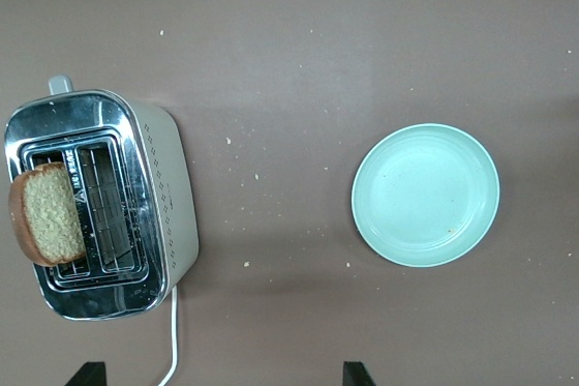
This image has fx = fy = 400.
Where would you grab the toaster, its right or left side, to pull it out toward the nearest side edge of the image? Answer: left
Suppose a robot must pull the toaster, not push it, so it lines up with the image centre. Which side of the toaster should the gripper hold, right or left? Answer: right
